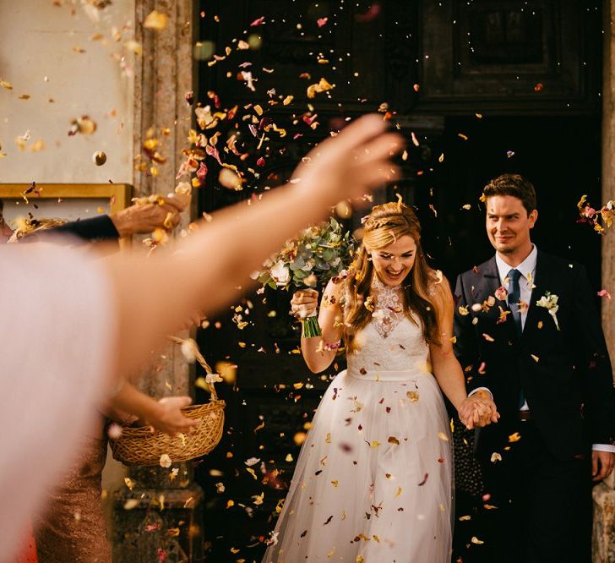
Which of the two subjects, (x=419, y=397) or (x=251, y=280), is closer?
(x=419, y=397)

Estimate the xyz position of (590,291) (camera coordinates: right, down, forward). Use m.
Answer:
(1.53, 0.05, 3.44)

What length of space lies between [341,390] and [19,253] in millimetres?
2993

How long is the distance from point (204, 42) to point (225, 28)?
0.17m

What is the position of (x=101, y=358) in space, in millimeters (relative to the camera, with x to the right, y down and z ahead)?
(-169, 63, 521)

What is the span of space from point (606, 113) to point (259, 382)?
2.72 metres

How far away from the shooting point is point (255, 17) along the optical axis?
4.07 m

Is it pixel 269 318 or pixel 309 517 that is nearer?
pixel 309 517

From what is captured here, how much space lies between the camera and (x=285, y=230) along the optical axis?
0.60m

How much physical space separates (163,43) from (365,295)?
197 cm

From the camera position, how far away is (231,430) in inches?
163

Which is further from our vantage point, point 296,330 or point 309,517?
point 296,330

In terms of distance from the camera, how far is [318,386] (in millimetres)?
4074

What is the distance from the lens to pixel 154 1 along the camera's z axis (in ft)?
12.6

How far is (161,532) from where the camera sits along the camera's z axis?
379 cm

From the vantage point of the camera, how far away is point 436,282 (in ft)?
11.5

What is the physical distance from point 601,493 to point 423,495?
134 cm

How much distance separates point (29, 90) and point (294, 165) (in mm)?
1711

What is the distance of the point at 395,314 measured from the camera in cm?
344

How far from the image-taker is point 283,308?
13.7 ft

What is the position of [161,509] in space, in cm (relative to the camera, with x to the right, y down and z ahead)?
(-87, 135, 378)
